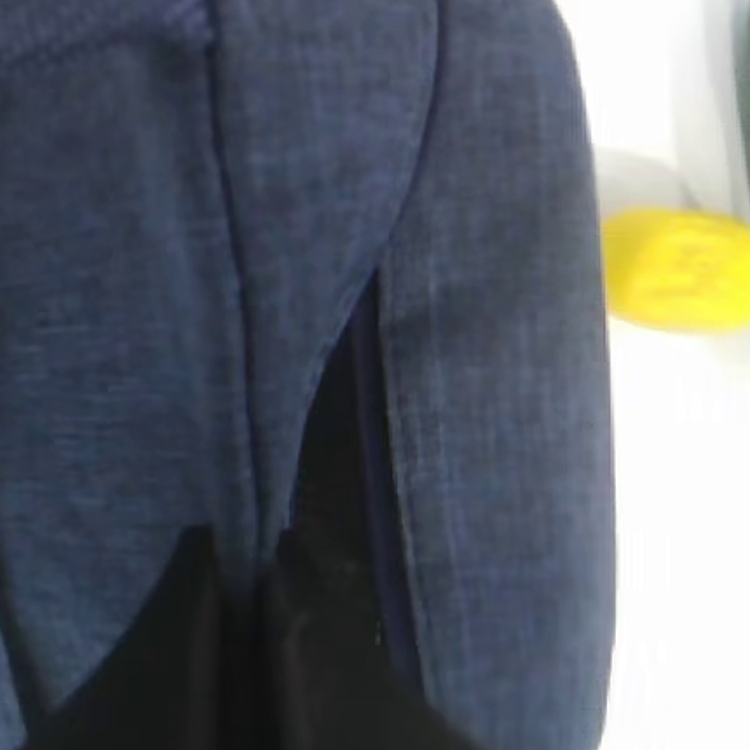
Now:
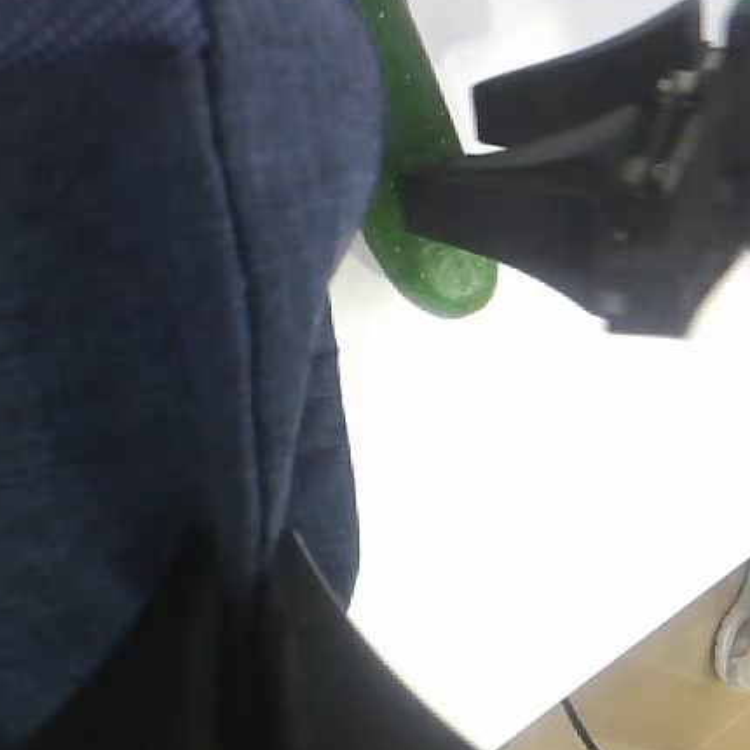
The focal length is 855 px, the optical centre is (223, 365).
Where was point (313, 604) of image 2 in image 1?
on the gripper
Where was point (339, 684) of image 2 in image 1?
on the gripper
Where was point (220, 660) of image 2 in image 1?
on the gripper
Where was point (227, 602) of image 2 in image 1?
on the gripper
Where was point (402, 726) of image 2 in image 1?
on the gripper
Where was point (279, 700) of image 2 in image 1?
on the gripper
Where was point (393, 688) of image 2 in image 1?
on the gripper
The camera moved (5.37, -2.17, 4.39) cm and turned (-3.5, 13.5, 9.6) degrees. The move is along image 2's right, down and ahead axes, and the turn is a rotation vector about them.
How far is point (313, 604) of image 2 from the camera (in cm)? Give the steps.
Match in image 1: it moves with the camera, so can't triangulate
Depth ~ 9.5 cm
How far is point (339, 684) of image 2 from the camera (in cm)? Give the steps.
Match in image 1: it moves with the camera, so can't triangulate
Depth ~ 8.0 cm
